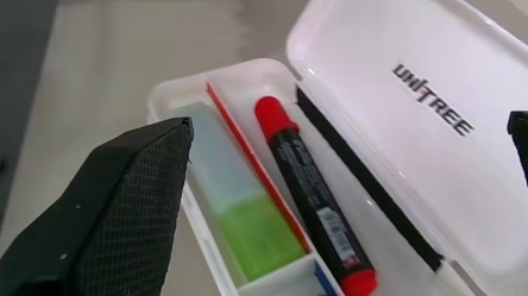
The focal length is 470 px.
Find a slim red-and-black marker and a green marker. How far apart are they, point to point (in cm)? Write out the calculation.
Slim red-and-black marker: pixel (334, 239), depth: about 21.1 cm
Green marker: pixel (257, 233), depth: about 21.1 cm
Offset across the image: about 3.5 cm
Depth offset = 21.1 - 21.1 = 0.0 cm
Distance = sqrt(offset across the image^2 + depth offset^2) = sqrt(3.5^2 + 0.0^2) = 3.5 cm
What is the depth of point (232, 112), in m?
0.286
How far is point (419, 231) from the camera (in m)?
0.217
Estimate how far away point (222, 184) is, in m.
0.232
